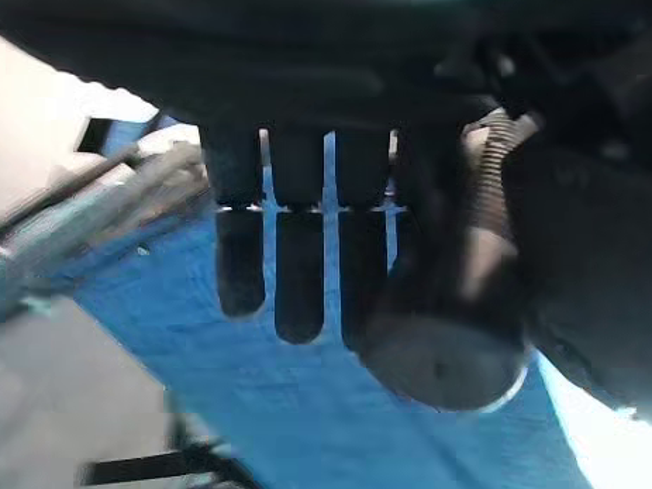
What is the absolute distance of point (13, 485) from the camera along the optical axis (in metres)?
0.597

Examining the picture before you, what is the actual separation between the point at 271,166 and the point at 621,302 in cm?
9.0

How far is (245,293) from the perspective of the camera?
0.134 meters

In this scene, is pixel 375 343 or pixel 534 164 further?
pixel 375 343

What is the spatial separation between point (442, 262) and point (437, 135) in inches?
1.09

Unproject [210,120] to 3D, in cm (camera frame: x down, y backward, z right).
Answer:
(-2.2, -7.7, -2.0)

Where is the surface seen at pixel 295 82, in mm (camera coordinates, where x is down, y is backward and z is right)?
(-23, -63, -4)

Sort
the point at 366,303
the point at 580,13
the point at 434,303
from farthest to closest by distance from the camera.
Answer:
1. the point at 366,303
2. the point at 434,303
3. the point at 580,13

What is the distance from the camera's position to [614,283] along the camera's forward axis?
0.058 m

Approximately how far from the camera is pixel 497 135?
0.289 feet

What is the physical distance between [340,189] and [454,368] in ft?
0.188

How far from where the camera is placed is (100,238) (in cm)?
26.2

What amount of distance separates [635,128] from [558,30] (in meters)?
0.015

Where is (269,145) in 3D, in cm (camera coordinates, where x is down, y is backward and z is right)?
(-2.6, -11.6, -1.5)

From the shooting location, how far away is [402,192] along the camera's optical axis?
0.101m

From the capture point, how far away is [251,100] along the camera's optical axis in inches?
2.73

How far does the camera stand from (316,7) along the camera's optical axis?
0.167 ft

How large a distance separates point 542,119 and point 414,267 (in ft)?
0.120

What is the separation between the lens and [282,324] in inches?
5.15

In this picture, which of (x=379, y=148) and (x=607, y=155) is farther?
(x=379, y=148)

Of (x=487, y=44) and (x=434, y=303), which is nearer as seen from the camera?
(x=487, y=44)

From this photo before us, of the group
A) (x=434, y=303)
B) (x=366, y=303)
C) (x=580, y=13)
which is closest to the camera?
(x=580, y=13)
